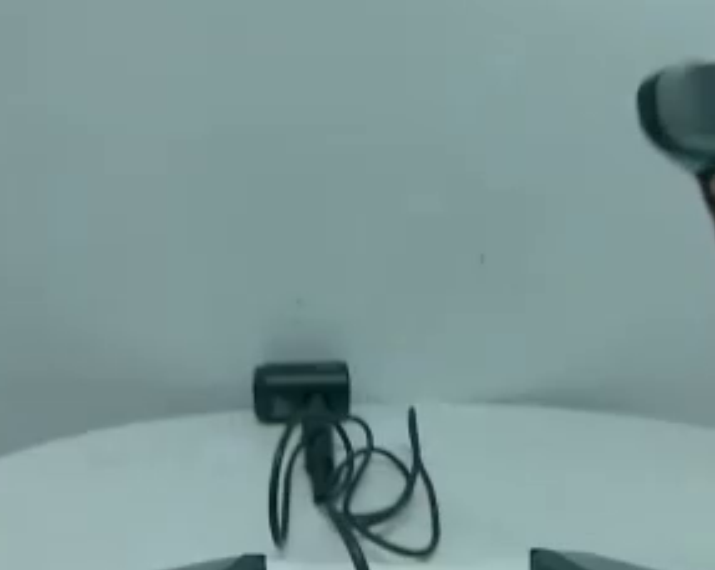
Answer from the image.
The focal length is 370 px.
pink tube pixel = no pink tube in this image
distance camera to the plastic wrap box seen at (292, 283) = not visible
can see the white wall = yes
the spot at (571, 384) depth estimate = 51.6 cm
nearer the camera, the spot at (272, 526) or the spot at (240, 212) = the spot at (272, 526)
